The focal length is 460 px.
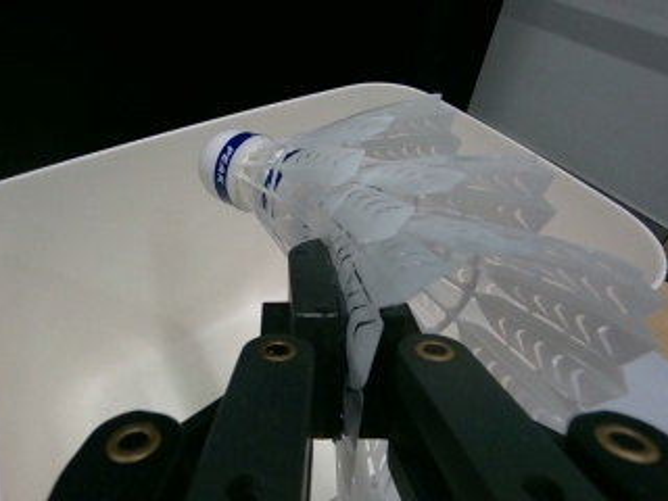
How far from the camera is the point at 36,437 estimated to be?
0.681 feet

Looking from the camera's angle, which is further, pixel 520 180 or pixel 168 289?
pixel 168 289

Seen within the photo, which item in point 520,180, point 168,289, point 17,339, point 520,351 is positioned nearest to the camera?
point 520,351

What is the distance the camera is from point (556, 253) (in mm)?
119

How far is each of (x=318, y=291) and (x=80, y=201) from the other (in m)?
0.17

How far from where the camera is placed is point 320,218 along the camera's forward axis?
0.12 metres

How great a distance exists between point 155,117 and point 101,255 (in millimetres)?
868

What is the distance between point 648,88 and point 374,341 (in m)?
1.40

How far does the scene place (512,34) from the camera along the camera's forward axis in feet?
4.56

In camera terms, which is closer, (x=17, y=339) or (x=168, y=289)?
(x=17, y=339)

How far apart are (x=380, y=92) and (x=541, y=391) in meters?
0.19

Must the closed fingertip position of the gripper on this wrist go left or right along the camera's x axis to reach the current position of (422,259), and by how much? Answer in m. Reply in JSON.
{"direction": "right", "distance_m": 0.020}

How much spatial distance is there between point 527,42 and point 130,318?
1444mm

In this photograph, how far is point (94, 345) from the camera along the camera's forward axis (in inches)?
10.14

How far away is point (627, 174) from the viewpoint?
1308mm

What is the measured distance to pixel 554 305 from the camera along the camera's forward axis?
12.0cm

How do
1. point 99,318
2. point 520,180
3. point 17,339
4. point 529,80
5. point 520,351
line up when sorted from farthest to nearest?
1. point 529,80
2. point 99,318
3. point 17,339
4. point 520,180
5. point 520,351

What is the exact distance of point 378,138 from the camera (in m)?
0.17

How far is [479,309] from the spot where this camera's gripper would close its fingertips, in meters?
0.04

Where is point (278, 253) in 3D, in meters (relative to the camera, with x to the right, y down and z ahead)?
(-0.039, 0.002, 0.313)

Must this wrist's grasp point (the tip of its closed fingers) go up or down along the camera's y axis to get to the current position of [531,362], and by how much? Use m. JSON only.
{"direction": "down", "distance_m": 0.023}

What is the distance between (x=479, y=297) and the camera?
4.94 inches

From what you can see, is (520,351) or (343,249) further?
(520,351)

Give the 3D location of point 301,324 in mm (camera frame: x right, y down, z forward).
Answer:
(-6, 13, 80)

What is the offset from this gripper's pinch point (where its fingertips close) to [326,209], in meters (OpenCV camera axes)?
(0.000, -0.017, 0.005)

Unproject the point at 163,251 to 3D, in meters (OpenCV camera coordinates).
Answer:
(-0.099, 0.001, 0.257)

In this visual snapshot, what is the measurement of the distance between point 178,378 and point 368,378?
0.23 meters
